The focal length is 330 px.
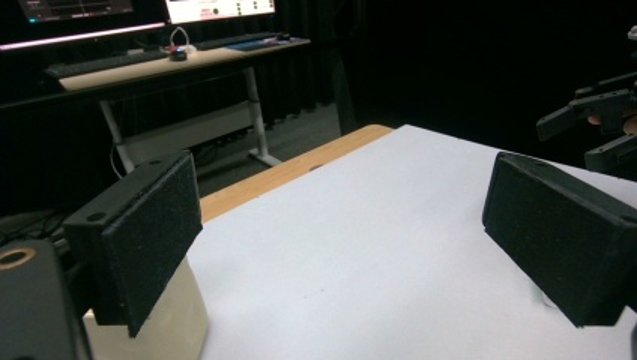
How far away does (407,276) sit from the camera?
14.19 inches

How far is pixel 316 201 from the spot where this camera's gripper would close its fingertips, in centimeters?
39.3

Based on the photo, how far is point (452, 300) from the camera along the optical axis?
12.94 inches

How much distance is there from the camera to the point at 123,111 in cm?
179.9

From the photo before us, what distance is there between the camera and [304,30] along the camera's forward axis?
8.170ft

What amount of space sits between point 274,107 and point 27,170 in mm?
1520

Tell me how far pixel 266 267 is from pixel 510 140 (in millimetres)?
953

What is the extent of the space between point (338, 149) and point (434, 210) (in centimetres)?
28.8

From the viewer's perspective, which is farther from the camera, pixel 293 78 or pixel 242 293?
pixel 293 78

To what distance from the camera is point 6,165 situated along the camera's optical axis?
153.7 cm

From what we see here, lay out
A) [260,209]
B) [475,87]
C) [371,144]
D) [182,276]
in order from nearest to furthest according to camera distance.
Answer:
[182,276], [260,209], [371,144], [475,87]

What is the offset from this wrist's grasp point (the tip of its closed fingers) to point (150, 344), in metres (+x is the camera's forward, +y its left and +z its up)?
(0.121, 0.130, -0.116)

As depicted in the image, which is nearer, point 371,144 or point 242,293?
point 242,293

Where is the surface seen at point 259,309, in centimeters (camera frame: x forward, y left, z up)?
(33.9, 6.2, -13.5)

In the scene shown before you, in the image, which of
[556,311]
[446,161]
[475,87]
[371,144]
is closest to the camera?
[556,311]

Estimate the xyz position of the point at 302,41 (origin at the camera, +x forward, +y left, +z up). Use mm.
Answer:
(1487, 72, 637)

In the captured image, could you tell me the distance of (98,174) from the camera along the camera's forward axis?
1638 mm

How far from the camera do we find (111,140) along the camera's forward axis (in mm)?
1788

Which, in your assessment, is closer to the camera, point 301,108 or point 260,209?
point 260,209

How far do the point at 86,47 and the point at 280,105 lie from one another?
1320 millimetres

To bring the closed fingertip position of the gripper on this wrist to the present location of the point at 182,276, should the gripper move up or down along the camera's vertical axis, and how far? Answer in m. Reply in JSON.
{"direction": "down", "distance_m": 0.078}

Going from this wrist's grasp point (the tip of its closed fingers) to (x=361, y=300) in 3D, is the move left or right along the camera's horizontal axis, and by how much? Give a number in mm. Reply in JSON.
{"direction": "right", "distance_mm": 35}

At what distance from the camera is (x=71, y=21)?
4.142ft

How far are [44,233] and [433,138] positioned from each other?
1.93 m

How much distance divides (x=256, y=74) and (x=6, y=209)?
160.3 centimetres

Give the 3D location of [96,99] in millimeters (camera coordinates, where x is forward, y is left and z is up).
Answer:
(967, 661, 242)

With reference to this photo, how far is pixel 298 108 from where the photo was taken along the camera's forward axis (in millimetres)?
2674
